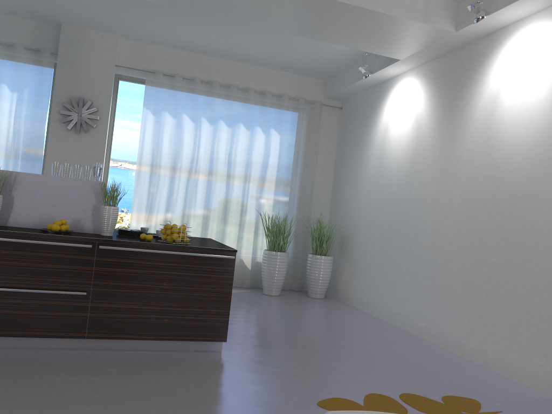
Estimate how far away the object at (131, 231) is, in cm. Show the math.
Edge pixels: (117, 230), (141, 233)
Real size: about 22.5 cm
Size in the image = sqrt((141 - 117)^2 + (233 - 230)^2) = 24 px
Focal length: about 480 px
Depth = focal length * real size / size in the image = 480 * 22.5 / 24 = 450.0 cm
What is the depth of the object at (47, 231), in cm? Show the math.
Edge pixels: (40, 230), (73, 232)
Real size: about 26.2 cm
Size in the image = sqrt((73 - 40)^2 + (232 - 230)^2) = 33 px
Depth = focal length * real size / size in the image = 480 * 26.2 / 33 = 381.1 cm
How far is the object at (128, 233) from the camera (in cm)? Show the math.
Edge pixels: (117, 232), (141, 233)
Real size: about 22.4 cm
Size in the image = sqrt((141 - 117)^2 + (233 - 232)^2) = 24 px
Depth = focal length * real size / size in the image = 480 * 22.4 / 24 = 448.0 cm
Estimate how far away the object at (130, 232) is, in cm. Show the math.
Edge pixels: (117, 231), (141, 233)
Real size: about 22.5 cm
Size in the image = sqrt((141 - 117)^2 + (233 - 231)^2) = 24 px
Depth = focal length * real size / size in the image = 480 * 22.5 / 24 = 450.0 cm
